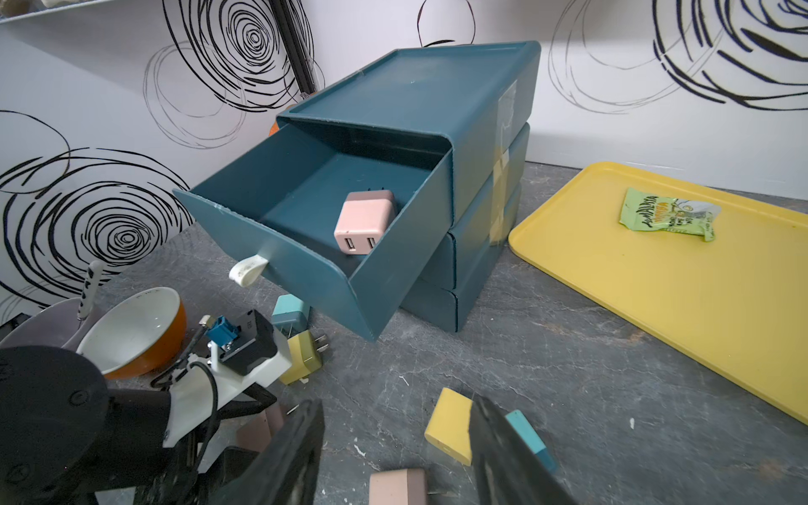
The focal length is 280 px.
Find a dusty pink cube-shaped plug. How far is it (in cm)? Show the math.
Position in the image: (368, 207)
Edge pixels: (354, 254), (375, 190)
Size in the image = √((375 - 354)² + (254 - 190)²) = 67 px
True size ≈ 5.1 cm
Distance from the camera = focal length × true size / size in the image = 280 × 5.1 / 67 = 21.3 cm
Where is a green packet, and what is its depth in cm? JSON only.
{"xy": [652, 213], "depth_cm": 39.4}
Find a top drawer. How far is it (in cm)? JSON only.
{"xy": [458, 91], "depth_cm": 23.1}
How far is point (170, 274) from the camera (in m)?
0.505
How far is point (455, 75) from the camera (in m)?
0.262
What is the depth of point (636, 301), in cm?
31.8
